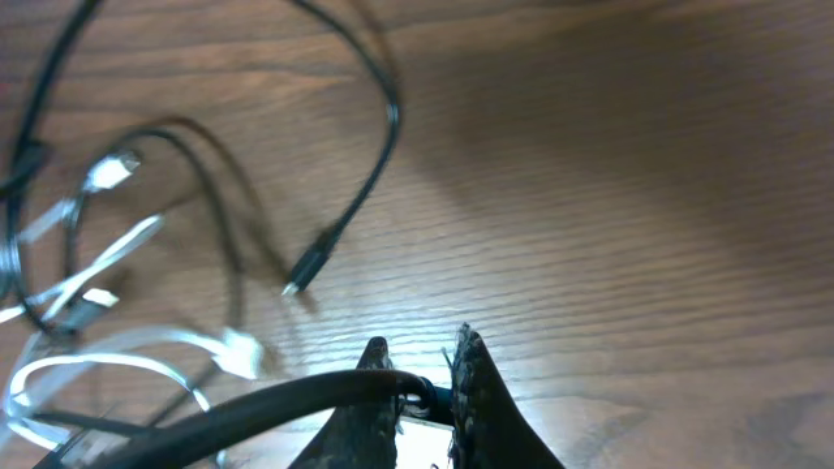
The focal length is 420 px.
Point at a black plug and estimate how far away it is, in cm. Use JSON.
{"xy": [310, 262], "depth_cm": 21.1}
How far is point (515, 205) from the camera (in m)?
0.20
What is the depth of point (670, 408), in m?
0.20
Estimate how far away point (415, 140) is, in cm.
20.4
